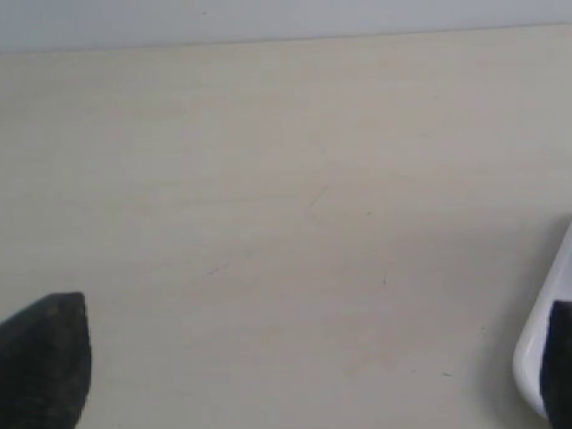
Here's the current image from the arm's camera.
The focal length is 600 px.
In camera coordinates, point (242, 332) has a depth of 34.4 centimetres.
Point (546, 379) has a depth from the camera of 11.9 centimetres.
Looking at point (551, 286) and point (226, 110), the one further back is point (226, 110).
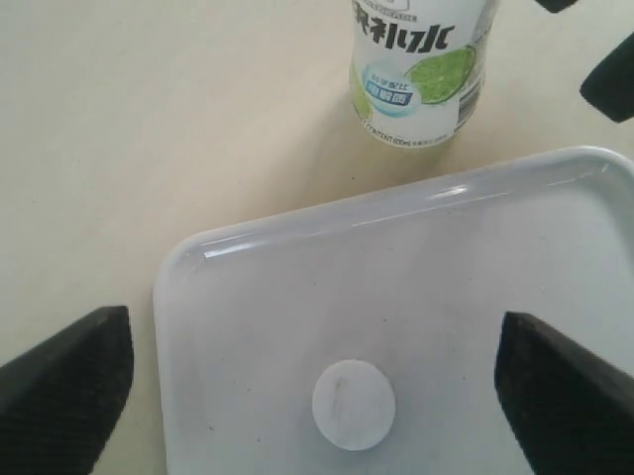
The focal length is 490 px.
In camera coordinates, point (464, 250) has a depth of 25.5 centimetres.
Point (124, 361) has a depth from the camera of 11.4 centimetres.
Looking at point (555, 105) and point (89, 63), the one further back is point (89, 63).
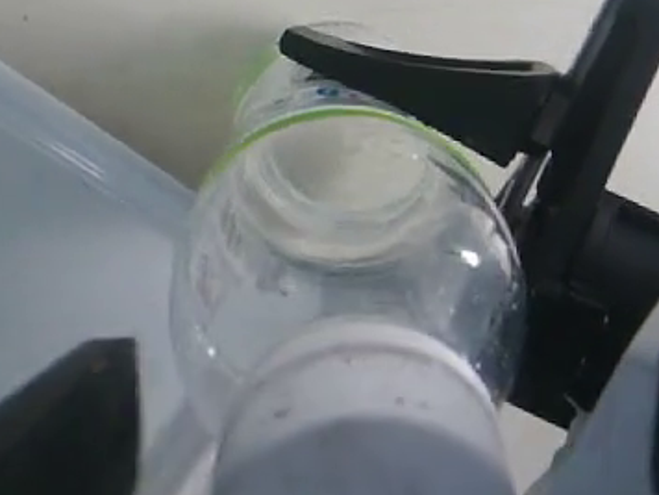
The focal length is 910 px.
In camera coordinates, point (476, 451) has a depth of 10.8 centimetres.
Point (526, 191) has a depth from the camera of 23.2 centimetres.
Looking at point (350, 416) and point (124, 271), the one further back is point (124, 271).
